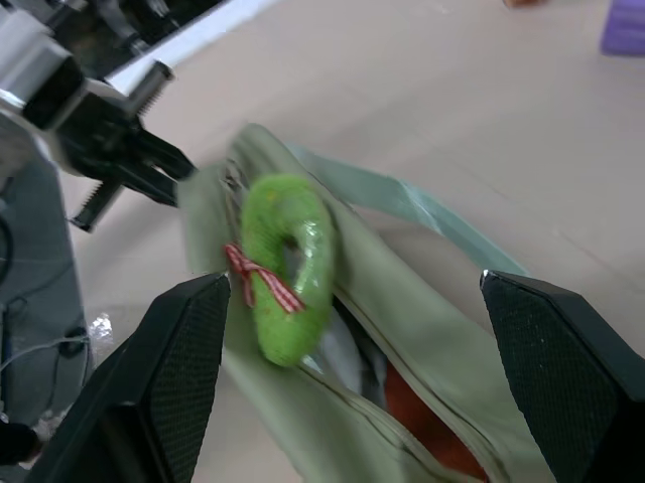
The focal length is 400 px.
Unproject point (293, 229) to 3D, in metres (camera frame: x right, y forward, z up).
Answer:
(-0.010, 0.173, 0.005)

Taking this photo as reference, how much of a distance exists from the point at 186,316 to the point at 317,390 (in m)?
0.109

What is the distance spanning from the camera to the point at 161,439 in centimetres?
6.1

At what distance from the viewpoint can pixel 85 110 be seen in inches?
9.72

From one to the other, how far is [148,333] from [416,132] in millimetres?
373

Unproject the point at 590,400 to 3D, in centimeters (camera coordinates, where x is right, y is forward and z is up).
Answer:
(4.4, 6.3, -2.6)

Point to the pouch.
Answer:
(377,270)

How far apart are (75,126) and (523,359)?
0.271m

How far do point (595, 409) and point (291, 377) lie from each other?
0.120 m

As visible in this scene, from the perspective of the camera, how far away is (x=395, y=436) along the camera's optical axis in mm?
162

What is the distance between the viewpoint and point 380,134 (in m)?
0.407

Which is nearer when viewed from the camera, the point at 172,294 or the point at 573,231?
the point at 172,294

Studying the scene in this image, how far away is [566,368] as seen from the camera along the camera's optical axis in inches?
2.70

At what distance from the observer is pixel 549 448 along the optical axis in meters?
0.073

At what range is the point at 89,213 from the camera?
0.847ft

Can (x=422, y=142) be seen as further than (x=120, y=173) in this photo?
Yes

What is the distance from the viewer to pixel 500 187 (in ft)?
1.087

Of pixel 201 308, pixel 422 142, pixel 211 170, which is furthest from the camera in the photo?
pixel 422 142
